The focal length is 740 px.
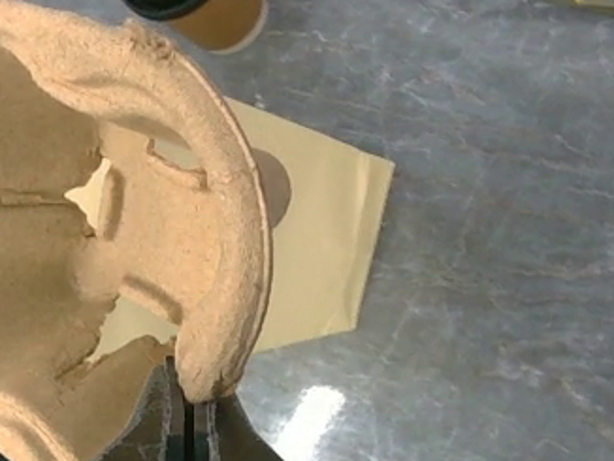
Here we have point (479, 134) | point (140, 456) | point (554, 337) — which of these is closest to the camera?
point (140, 456)

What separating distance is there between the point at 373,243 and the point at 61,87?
0.38 m

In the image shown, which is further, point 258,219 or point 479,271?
point 479,271

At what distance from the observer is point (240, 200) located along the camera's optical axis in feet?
0.36

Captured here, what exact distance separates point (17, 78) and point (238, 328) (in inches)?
3.11

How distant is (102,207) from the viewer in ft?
0.59

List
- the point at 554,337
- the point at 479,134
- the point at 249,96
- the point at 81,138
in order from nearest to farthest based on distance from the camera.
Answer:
the point at 81,138 < the point at 554,337 < the point at 479,134 < the point at 249,96

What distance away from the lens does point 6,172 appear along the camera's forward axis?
0.551ft

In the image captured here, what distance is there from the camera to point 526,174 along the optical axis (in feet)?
1.54

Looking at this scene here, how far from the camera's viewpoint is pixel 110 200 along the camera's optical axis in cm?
17.8

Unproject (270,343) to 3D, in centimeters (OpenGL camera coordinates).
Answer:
(-2.5, -7.7, -49.9)

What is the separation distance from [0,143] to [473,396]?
352 mm

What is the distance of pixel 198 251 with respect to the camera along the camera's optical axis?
0.16 m

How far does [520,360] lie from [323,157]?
18.4cm

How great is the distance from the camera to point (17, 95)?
0.515ft

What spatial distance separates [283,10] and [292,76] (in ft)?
0.18

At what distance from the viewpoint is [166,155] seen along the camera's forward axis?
0.17 meters

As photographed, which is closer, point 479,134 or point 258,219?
point 258,219

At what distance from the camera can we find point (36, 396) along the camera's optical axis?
160 millimetres

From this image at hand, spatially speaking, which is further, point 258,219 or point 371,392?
point 371,392

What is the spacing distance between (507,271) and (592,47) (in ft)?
0.47

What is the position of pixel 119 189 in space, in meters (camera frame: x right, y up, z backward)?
(-0.046, 0.010, -0.177)

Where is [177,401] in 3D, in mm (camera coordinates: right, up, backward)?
(-21, -28, -118)
